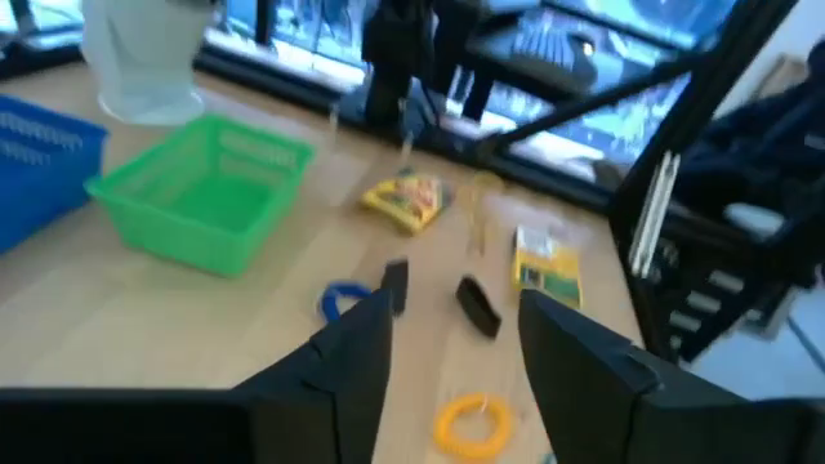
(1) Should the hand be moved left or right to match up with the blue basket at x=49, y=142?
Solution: left
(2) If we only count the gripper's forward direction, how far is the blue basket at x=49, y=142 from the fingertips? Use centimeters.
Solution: 25 cm
